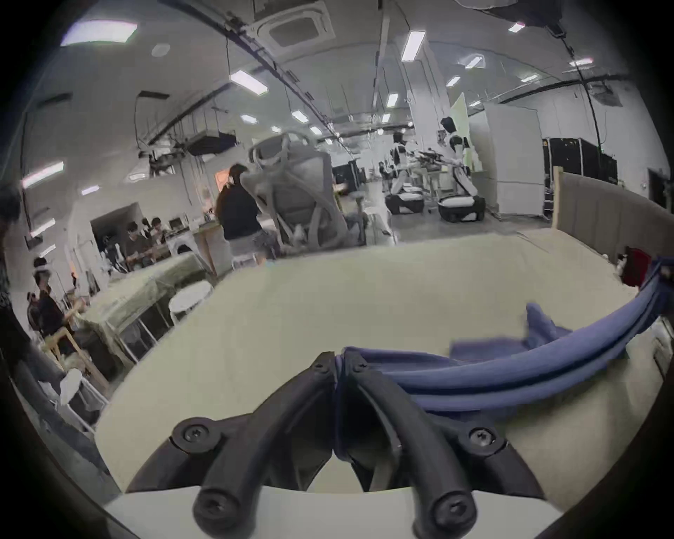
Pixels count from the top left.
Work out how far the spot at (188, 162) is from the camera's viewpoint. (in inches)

Depth: 198.0 in.

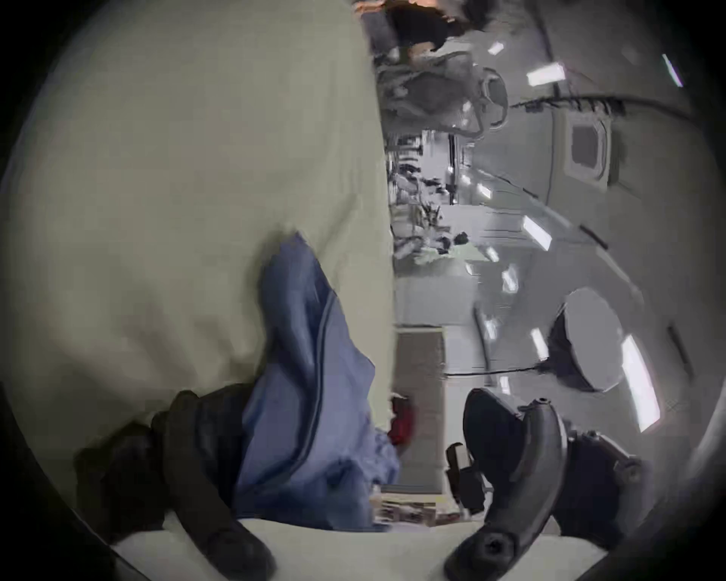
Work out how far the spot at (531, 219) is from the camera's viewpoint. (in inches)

Depth: 143.8 in.

